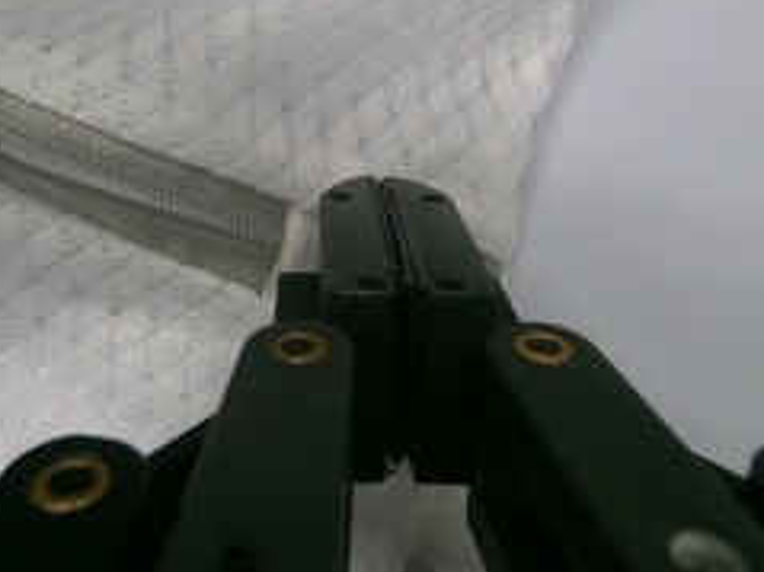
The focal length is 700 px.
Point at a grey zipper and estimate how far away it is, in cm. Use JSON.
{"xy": [193, 215], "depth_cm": 10.6}
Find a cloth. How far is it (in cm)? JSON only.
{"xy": [289, 1], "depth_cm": 12.3}
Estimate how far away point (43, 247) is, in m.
0.105
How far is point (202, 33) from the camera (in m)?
0.125
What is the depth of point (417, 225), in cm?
8.7
